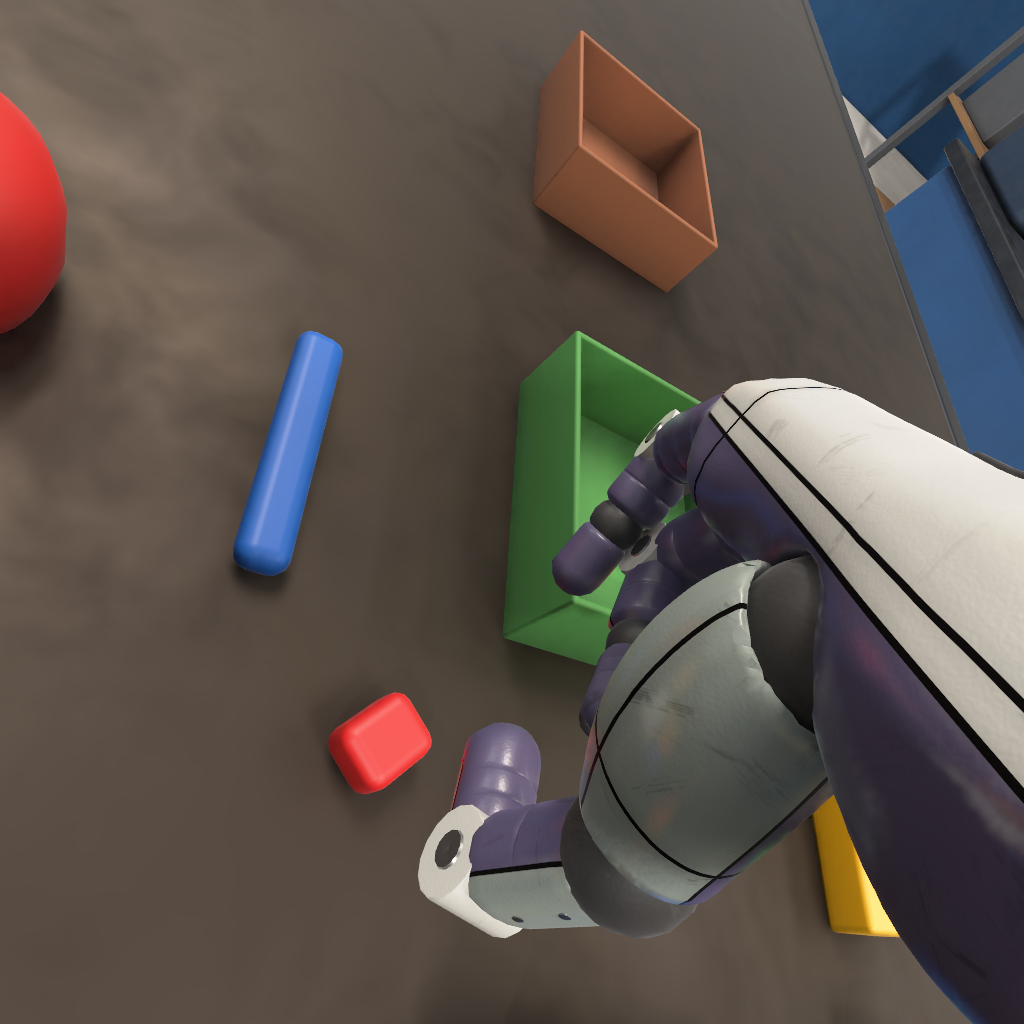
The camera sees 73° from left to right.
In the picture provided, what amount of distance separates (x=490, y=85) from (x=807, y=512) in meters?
0.447

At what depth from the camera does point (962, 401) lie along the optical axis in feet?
8.121

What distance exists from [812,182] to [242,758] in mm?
813

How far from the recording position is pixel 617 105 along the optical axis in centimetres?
47.8

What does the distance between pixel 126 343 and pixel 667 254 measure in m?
0.320

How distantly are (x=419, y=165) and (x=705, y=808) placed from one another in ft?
1.177

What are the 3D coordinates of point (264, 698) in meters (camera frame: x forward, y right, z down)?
(0.207, -0.074, 0.056)

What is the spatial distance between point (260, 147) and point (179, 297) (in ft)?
0.322

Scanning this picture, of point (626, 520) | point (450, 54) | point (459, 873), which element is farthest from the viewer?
point (450, 54)

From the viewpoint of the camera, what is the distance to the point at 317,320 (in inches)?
10.95

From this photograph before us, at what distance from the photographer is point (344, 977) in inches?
7.44

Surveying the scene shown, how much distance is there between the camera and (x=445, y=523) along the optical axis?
0.896ft

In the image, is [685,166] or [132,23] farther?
[685,166]

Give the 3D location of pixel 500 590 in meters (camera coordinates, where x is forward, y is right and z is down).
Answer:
(0.275, -0.005, 0.031)

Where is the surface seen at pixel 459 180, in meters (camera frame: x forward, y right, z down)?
(0.375, -0.029, -0.180)

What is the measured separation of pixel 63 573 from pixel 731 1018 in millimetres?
274

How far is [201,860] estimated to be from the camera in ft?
0.594

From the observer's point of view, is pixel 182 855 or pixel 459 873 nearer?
pixel 459 873

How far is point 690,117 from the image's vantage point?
62.0cm

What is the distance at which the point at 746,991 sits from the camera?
10.37 inches

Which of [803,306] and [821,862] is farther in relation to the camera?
[803,306]

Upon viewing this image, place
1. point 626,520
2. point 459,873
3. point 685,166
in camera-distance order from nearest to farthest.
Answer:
1. point 459,873
2. point 626,520
3. point 685,166

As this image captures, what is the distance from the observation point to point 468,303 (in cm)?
33.6
